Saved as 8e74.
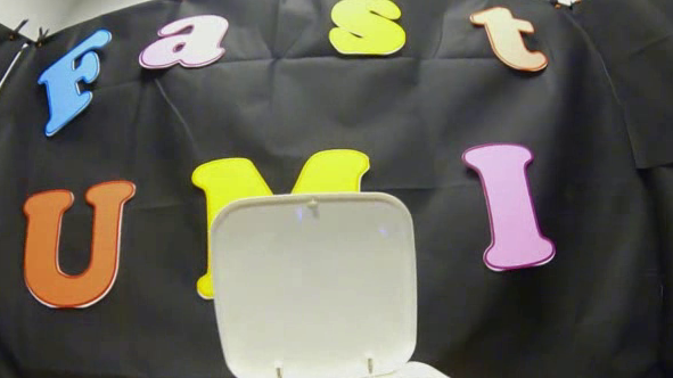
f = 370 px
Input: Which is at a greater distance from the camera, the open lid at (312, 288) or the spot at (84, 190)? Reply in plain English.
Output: Seen from the camera, of the open lid at (312, 288) and the spot at (84, 190) the further one is the spot at (84, 190).
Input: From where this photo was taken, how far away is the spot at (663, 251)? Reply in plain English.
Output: Along the camera's viewing axis, the spot at (663, 251) is 22.0 in out.
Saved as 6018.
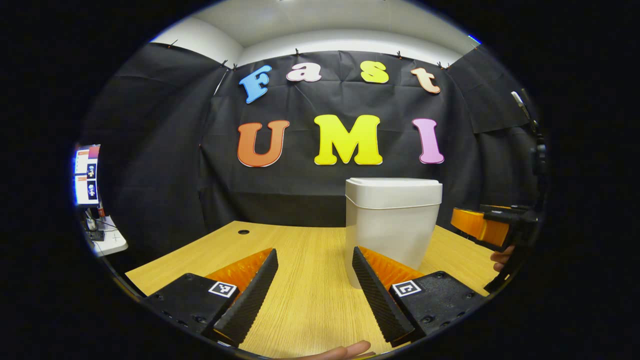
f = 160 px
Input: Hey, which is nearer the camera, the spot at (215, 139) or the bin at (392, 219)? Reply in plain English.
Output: Of the spot at (215, 139) and the bin at (392, 219), the camera is closer to the bin at (392, 219).
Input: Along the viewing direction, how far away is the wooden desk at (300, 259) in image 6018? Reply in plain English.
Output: The wooden desk at (300, 259) in image 6018 is at a depth of 16.6 in.
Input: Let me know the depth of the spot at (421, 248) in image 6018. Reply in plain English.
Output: The spot at (421, 248) in image 6018 appears at a camera distance of 9.7 in.
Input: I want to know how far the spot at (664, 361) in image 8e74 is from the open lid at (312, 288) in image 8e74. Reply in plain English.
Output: The straight-line distance between the spot at (664, 361) in image 8e74 and the open lid at (312, 288) in image 8e74 is 33.6 in.
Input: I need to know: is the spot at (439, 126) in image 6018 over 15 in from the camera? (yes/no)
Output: yes
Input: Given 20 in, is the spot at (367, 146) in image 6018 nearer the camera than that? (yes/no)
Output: no
